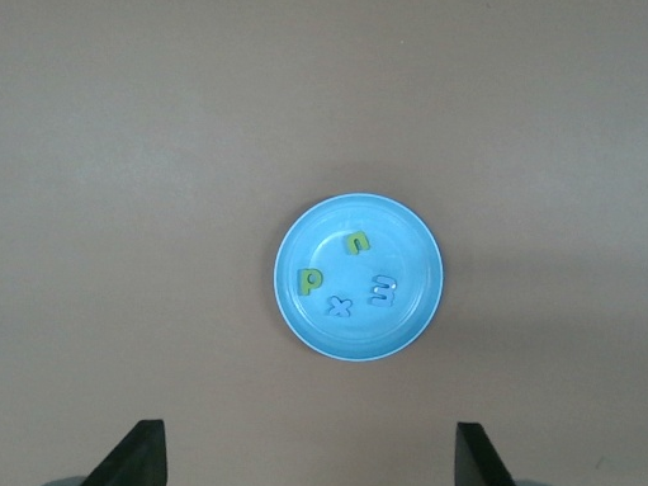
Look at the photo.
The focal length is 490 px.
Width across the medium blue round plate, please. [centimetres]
19.9 centimetres.
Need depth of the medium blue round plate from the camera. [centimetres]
59.4 centimetres.
